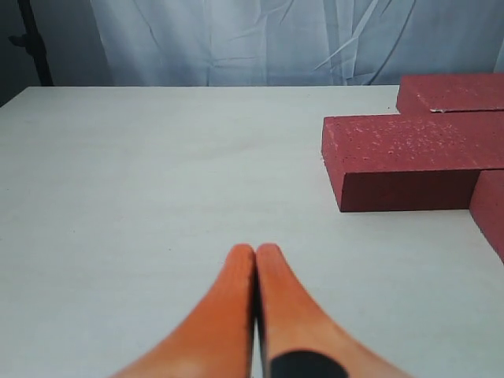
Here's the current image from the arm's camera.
**Question:** need to line the fingers up with the brick seen at <396, 161>, which way, left or right?
A. left B. right
**Answer:** B. right

**Question:** how far ahead of the gripper tips is the brick seen at <396, 161> along its axis
A. 12.1 cm B. 56.6 cm C. 26.2 cm
**Answer:** C. 26.2 cm

